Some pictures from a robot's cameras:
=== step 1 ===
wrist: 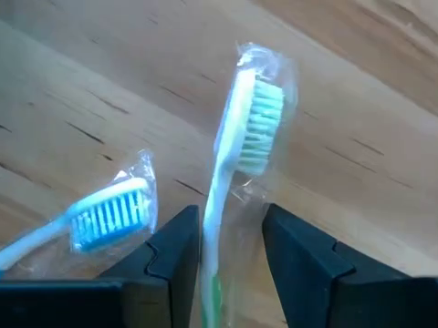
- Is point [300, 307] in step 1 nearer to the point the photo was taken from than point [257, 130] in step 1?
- yes
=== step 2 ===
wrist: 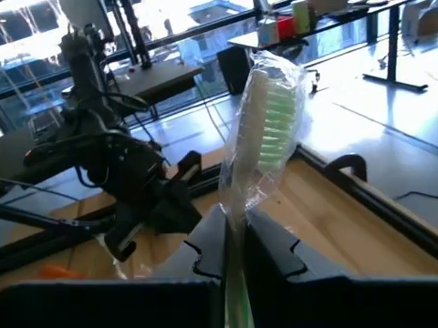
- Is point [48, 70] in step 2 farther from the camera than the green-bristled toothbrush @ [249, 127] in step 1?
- yes
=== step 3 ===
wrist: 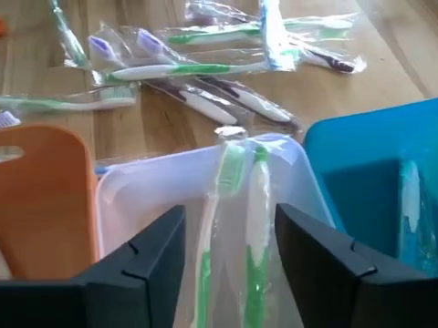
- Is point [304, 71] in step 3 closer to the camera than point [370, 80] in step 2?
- yes
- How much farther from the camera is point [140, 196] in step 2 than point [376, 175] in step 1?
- 28.5 centimeters
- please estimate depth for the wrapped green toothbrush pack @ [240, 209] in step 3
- 18.0 centimeters
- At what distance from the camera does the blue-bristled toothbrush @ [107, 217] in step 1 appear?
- 9.1 centimeters
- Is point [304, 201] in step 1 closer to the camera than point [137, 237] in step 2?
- yes
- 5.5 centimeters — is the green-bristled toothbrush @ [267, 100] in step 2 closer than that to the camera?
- no
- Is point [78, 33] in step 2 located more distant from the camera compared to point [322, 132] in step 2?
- no
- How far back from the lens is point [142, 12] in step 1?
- 9.1 centimeters
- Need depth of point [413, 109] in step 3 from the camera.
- 20.2 centimeters
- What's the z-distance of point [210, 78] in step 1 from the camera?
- 9.6 centimeters
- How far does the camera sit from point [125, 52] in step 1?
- 9.3 centimeters
